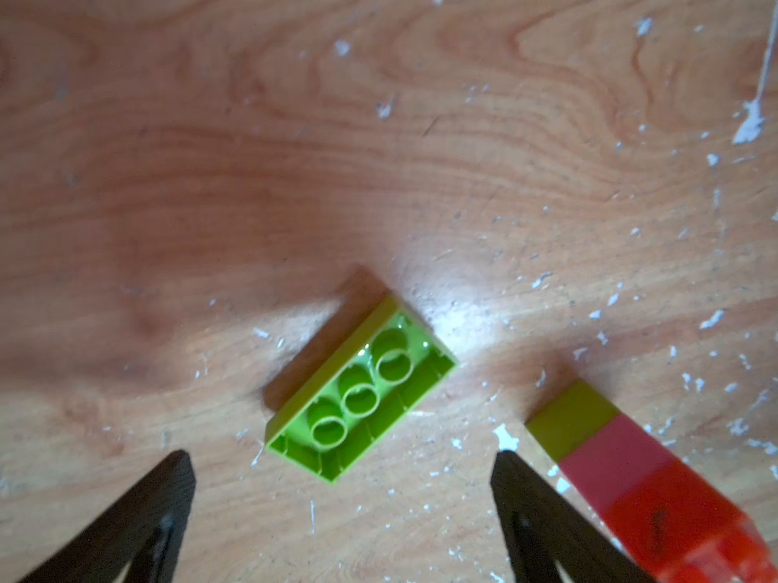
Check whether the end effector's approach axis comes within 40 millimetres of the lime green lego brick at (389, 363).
Yes

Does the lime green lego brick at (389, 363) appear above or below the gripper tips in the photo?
The lime green lego brick at (389, 363) appears above the gripper tips in the photo.

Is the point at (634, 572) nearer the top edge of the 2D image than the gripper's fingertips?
No.

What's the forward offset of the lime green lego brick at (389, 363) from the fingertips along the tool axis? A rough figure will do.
Around 0.03 metres forward.

